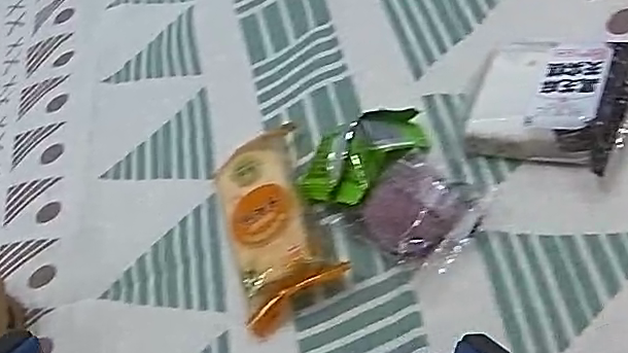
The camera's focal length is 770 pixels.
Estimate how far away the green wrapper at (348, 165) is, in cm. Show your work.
Real span ≈ 6.6 cm
Endpoints: (304, 202), (416, 110)
Span in pixels = √((416 - 304)² + (202 - 110)²) = 145 px
Depth = focal length · real span / span in pixels = 770 · 6.6 / 145 = 35.0 cm
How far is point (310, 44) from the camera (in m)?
0.421
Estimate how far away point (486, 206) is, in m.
0.303
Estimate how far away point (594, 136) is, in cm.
27.7
